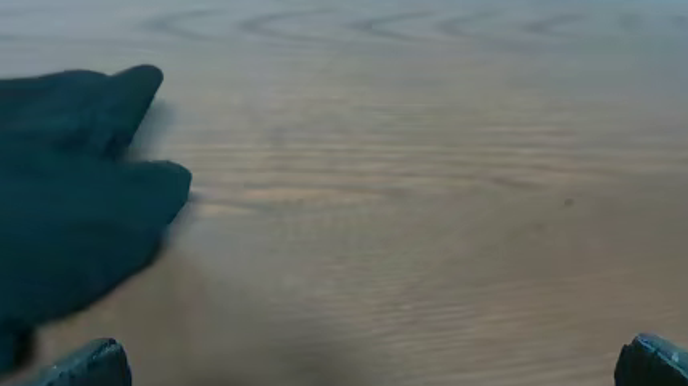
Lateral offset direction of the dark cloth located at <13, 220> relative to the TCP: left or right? left
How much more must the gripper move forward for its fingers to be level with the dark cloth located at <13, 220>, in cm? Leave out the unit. 12.3
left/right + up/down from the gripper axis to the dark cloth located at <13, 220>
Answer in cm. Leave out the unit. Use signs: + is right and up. [-15.7, -4.2]
